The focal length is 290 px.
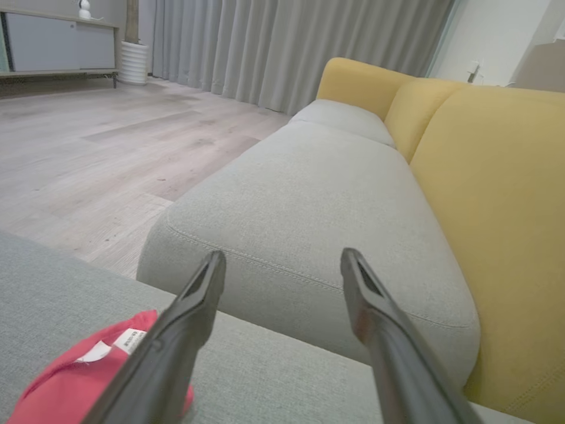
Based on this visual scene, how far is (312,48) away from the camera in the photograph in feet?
10.404

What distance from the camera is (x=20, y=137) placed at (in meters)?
1.353

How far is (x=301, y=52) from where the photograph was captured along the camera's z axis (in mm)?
3211

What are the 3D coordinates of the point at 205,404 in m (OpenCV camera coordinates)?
(-0.054, 0.133, 0.188)

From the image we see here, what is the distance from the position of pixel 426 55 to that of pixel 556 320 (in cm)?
332.4

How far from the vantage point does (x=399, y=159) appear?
1.161 m

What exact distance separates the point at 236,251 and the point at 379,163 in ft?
2.250

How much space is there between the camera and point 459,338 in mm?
405

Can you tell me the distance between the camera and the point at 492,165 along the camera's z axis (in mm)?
630

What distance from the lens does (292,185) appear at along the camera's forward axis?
0.602 meters

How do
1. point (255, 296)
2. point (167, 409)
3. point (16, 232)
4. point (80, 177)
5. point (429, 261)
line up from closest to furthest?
point (167, 409) < point (255, 296) < point (429, 261) < point (16, 232) < point (80, 177)

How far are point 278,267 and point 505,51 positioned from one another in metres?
1.736

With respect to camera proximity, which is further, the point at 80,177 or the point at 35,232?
the point at 80,177

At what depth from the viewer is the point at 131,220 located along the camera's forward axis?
38.80 inches

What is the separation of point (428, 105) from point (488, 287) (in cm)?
107.5

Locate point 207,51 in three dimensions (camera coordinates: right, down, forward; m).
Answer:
(-0.857, -1.822, 3.415)

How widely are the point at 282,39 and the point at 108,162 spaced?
2.581 metres

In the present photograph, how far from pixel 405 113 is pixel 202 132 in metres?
1.310

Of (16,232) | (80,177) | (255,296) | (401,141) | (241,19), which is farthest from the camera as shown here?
(241,19)

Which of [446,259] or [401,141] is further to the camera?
[401,141]

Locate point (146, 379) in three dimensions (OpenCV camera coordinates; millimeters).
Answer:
(-29, 36, 58)

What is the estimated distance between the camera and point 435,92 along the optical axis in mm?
1337

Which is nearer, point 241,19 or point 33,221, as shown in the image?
point 33,221
